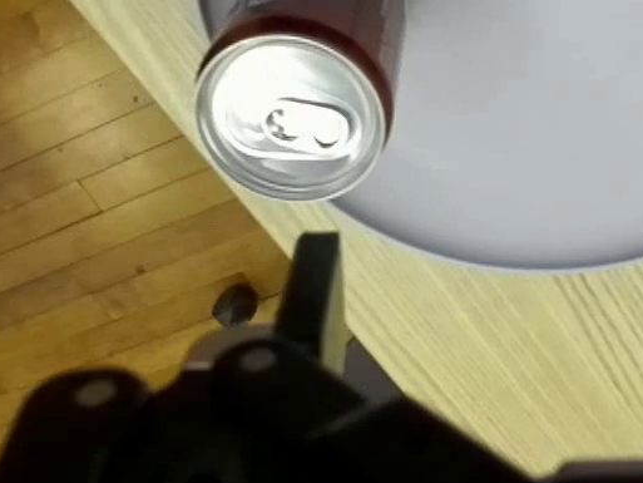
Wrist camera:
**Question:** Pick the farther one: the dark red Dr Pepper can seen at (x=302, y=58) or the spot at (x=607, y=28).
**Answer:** The spot at (x=607, y=28)

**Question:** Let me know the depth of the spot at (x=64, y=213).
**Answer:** 1358 millimetres

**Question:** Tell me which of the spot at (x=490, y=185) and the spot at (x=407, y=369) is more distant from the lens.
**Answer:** The spot at (x=407, y=369)

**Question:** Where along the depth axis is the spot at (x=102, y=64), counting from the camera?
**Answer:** 1205 millimetres

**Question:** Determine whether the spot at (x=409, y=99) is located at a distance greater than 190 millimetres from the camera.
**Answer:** Yes

